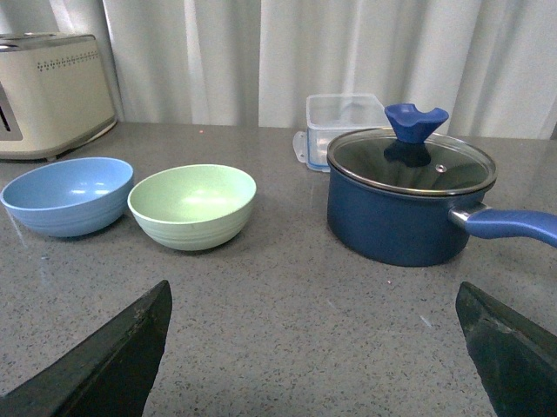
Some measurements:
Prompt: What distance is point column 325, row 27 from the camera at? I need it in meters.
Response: 0.639 m

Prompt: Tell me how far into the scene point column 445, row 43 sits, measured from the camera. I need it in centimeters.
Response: 60.3 cm

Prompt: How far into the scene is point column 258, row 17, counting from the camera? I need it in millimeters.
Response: 637 mm

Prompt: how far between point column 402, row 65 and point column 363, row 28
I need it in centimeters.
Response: 11.0 cm

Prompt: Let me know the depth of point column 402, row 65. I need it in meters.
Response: 0.660 m

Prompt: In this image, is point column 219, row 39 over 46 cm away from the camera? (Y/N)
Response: Y

